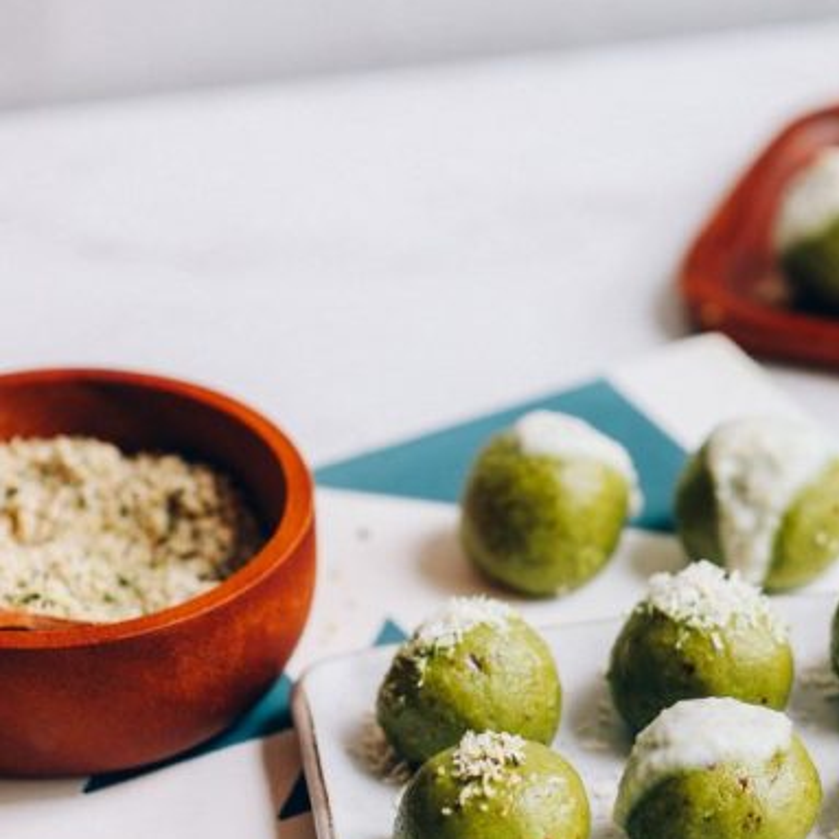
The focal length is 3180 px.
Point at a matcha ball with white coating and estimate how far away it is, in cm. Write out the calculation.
Pixel: (717, 794)
Edge pixels: (621, 826), (811, 761)
Apparent size = sqrt((811 - 621)**2 + (826 - 761)**2) = 201 px
Actual size ~ 3.5 cm
Depth = focal length * actual size / apparent size = 3180 * 3.5 / 201 = 55.4 cm
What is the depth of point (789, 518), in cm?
63.4
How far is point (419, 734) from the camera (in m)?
0.580
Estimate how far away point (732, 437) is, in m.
0.641
